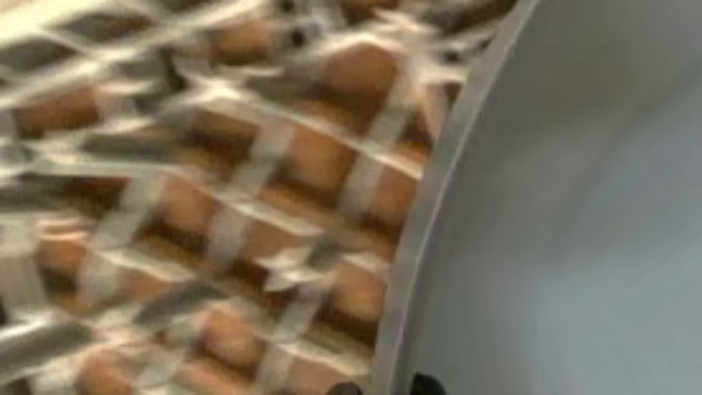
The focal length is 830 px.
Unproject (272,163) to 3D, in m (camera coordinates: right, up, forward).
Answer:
(-0.030, 0.014, 0.316)

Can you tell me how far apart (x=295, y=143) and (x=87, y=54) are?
3.42 inches

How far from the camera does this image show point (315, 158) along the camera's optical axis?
1.030ft

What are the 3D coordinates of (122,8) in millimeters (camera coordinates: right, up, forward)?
(-85, 71, 304)

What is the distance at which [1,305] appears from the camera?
1.089 ft

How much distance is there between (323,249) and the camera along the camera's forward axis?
1.029ft

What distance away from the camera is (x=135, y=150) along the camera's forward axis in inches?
12.58

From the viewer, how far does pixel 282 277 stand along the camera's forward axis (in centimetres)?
31.6

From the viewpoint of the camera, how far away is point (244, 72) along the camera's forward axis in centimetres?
31.5

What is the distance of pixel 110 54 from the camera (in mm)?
314

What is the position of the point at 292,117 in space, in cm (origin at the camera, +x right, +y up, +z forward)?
(-2.1, 3.0, 30.9)

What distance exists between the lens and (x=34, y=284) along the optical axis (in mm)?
331

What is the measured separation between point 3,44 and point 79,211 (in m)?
0.075

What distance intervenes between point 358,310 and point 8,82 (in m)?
0.163

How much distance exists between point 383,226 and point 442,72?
0.062 m

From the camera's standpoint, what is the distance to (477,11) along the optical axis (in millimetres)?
297
